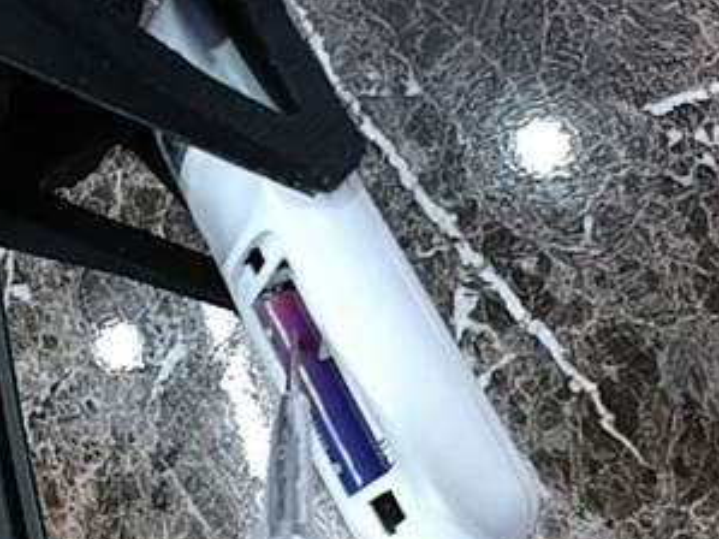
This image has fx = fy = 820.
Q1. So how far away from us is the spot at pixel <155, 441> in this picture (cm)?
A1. around 33.0 cm

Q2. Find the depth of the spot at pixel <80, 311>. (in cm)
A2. around 35.8 cm

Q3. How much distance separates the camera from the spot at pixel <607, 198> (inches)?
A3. around 11.8 in

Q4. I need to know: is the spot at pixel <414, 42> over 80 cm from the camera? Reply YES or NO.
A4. NO

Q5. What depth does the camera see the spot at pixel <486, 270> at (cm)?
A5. around 30.8 cm

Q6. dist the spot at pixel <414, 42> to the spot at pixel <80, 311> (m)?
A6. around 0.190 m

